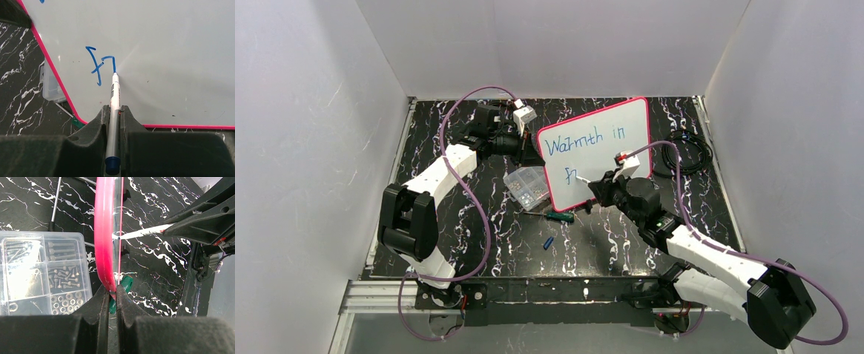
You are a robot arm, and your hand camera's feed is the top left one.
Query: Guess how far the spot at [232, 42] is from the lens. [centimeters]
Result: 14.8 centimeters.
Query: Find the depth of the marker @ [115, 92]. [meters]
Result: 0.164 meters.
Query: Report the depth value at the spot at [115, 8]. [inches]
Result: 6.2 inches.
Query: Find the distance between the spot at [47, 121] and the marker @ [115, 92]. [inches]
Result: 9.5 inches.
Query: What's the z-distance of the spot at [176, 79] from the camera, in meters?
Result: 0.189 meters.
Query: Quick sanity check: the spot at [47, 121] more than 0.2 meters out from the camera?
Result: Yes.
